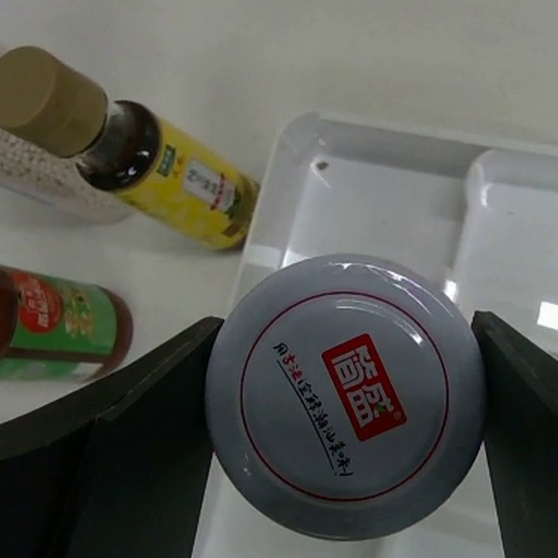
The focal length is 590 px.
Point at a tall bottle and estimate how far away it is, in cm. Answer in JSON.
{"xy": [132, 156], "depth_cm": 21.6}
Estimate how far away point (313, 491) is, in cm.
11.4
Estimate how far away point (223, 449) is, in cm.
11.7
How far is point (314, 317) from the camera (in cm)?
11.9
